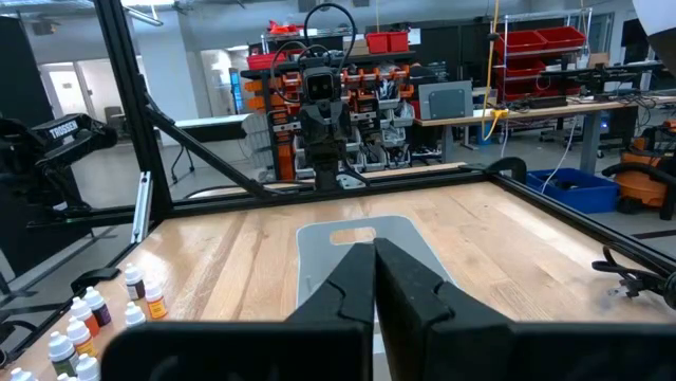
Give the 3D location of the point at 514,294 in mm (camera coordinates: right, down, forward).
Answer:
(198, 115, 386)

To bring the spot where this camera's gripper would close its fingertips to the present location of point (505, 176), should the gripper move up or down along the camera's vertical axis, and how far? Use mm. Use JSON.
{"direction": "up", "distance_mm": 55}

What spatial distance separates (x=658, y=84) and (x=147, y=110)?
185.44 inches

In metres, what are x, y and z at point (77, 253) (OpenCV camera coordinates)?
(-1.958, 0.449, 2.538)

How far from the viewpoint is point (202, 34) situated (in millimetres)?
4375

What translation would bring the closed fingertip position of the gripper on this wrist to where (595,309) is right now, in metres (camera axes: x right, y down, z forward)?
(0.252, 0.101, 0.241)

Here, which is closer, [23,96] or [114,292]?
[114,292]

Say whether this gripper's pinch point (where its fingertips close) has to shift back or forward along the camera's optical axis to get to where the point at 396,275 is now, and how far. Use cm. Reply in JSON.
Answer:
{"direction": "back", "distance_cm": 3.3}

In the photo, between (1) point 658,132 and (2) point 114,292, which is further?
(1) point 658,132

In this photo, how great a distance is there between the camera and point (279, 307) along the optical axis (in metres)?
0.406

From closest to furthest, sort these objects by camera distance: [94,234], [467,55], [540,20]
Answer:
[94,234]
[467,55]
[540,20]

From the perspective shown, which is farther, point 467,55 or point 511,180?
point 467,55

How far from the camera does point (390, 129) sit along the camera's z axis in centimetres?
220.8

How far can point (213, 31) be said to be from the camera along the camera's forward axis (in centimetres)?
437.6

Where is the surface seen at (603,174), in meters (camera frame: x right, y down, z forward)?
(1.912, -0.138, 2.468)

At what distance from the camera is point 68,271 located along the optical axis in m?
2.308

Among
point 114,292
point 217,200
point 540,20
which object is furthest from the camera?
point 540,20

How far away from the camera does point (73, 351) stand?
33.0cm

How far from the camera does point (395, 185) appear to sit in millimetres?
754

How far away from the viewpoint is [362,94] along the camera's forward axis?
2.171 m

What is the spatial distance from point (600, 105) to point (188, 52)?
14.568ft

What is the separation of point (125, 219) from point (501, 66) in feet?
12.916

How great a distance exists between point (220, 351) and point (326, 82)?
56.5 cm

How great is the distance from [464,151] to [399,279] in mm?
3727

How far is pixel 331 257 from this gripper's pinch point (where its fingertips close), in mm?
330

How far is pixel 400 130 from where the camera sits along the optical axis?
2.213 meters

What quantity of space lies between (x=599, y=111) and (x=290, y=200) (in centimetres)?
247.3
